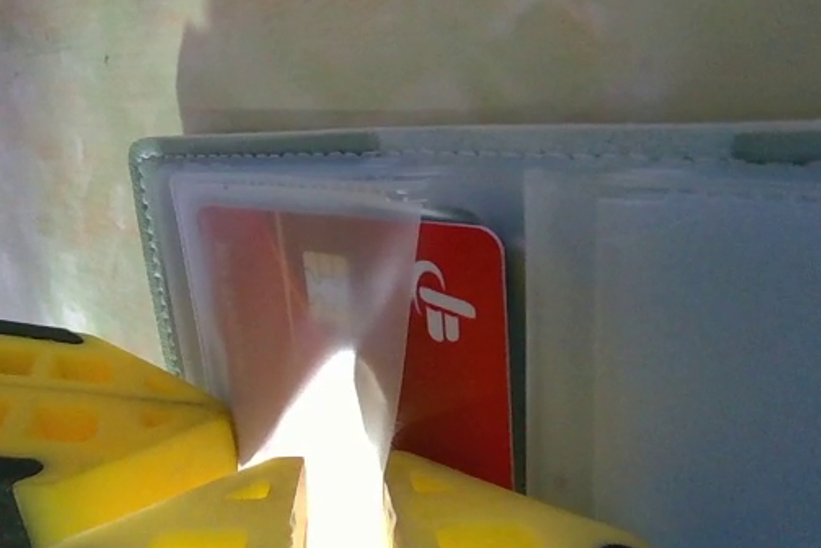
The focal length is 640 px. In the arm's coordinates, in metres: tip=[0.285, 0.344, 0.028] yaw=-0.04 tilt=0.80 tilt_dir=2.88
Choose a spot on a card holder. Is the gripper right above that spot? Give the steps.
Card holder: pixel (676, 255)
Spot straight below the gripper: (358, 472)
Gap right in the picture ~ 0.038 m
Gap up in the picture ~ 0.041 m
Picture right, in the arm's axes = (cos(yaw), sin(yaw)) = (cos(-0.04), sin(-0.04)) = (0.999, -0.040)
Picture up, in the arm's axes = (-sin(yaw), cos(yaw)) = (0.040, 0.999)
Move = gap right * picture right + gap up * picture up = 0.038 * (0.999, -0.040) + 0.041 * (0.040, 0.999) = (0.040, 0.039) m
Goal = tip + move = (0.285, 0.344) + (0.040, 0.039) = (0.325, 0.383) m
Length of the move = sqrt(0.040**2 + 0.039**2) = 0.056 m
Lined up (within 0.02 m)? 0.056 >= 0.02, so no
